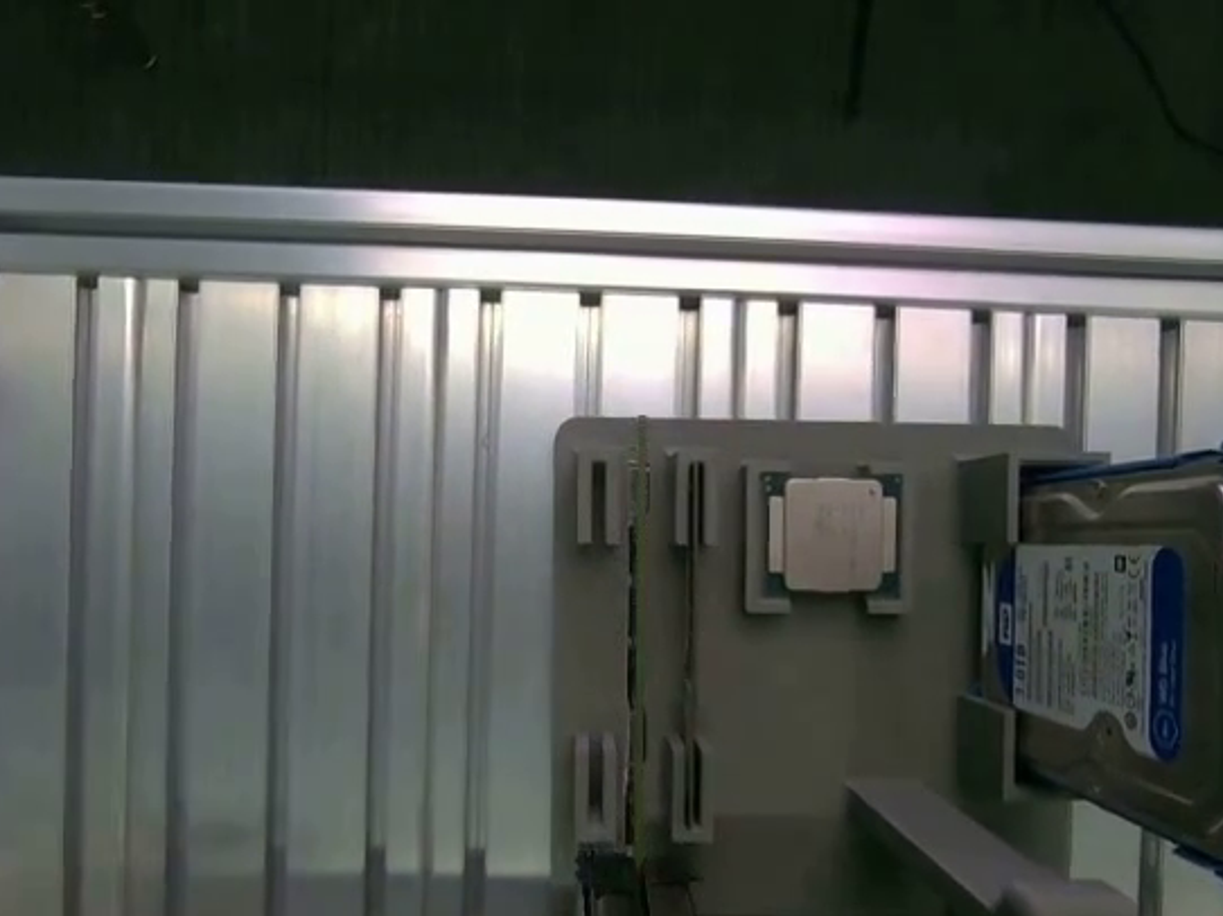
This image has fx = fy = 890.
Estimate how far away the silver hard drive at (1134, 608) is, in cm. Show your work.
Actual span ≈ 10.2 cm
Edges: (1130, 816), (1138, 467)
Span in the image = √((1138 − 1130)² + (816 − 467)²) = 349 px
Distance = focal length × actual span / span in the image = 890 × 10.2 / 349 = 26.0 cm
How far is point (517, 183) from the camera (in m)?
1.192
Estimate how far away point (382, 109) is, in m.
1.184
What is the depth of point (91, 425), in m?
0.350
